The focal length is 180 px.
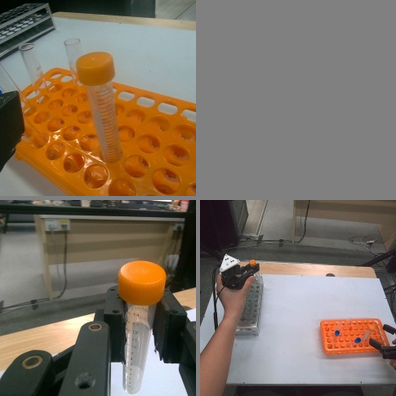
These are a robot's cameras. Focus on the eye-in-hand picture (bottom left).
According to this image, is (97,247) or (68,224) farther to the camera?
(97,247)

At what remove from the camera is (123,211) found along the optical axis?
1.321m

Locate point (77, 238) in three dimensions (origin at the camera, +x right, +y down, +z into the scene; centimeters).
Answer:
(-15.2, -46.4, 141.6)

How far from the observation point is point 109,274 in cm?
209.8

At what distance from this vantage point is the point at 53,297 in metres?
1.679

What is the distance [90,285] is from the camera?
1.878 meters

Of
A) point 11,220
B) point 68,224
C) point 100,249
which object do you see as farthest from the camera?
point 11,220

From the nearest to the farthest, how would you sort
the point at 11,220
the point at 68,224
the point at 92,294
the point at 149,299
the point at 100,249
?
the point at 149,299 → the point at 68,224 → the point at 100,249 → the point at 92,294 → the point at 11,220

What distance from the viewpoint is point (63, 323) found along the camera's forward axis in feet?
1.357

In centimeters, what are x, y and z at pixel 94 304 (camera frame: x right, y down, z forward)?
(-2.0, 5.5, 162.8)

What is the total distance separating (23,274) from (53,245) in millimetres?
824

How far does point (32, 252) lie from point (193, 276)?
2.157 metres

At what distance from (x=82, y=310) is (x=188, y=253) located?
0.984 meters

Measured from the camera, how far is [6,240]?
9.897ft

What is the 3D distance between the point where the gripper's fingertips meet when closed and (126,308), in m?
0.024

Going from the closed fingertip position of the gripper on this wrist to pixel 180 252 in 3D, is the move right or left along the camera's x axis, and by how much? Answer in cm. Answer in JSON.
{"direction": "right", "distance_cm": 66.6}

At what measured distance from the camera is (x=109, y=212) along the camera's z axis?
130.2 centimetres

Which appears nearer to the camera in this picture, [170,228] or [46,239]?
[46,239]

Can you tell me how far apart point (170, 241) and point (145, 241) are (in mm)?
278

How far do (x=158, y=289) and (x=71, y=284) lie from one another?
5.991ft

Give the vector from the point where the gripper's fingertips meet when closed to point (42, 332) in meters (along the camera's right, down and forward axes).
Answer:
(-0.139, 0.070, 0.283)

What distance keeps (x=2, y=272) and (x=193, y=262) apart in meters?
1.946

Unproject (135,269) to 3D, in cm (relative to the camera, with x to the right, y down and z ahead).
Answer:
(1.9, -1.4, 8.7)

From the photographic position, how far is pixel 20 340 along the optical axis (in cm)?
37.1

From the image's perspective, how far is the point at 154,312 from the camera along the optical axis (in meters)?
0.089

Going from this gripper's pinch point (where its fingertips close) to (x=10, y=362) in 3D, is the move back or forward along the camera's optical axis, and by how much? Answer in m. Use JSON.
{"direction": "forward", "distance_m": 0.220}

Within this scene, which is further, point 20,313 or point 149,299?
point 20,313
